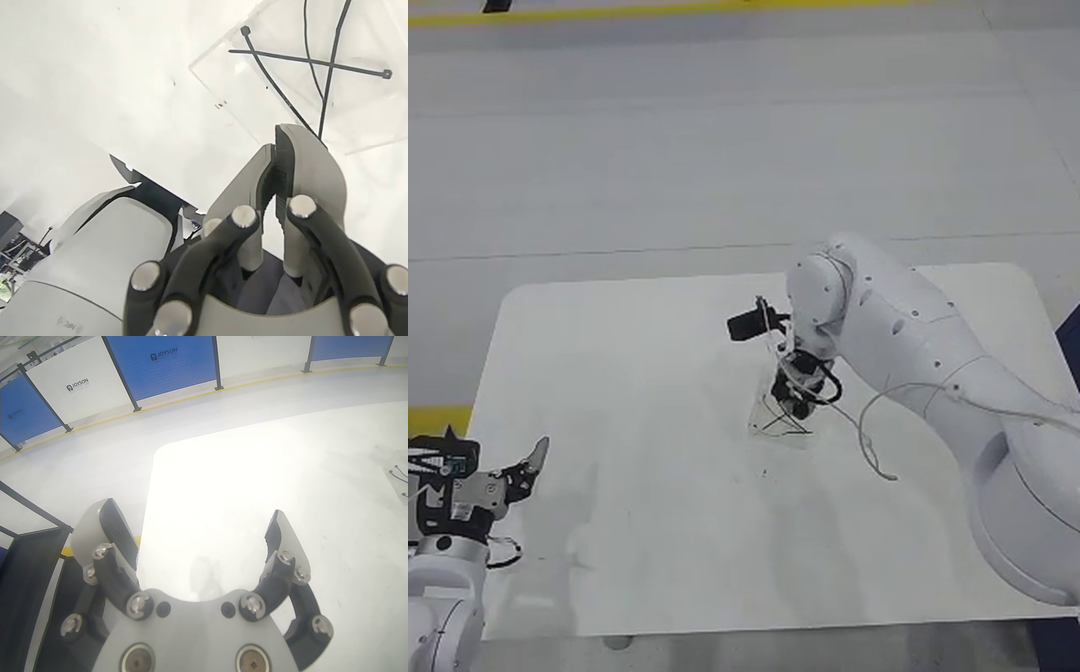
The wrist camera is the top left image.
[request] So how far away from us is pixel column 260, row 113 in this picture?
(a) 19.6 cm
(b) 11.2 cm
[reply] a
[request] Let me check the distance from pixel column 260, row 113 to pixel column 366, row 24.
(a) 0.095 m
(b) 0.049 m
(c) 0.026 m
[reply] a
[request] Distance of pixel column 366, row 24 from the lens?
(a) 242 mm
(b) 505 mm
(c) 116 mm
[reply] c
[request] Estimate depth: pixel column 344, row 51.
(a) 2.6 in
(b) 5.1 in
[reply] b
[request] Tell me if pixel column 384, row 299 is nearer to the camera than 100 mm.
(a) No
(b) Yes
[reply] b
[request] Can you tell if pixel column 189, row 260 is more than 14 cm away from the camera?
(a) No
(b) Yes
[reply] a
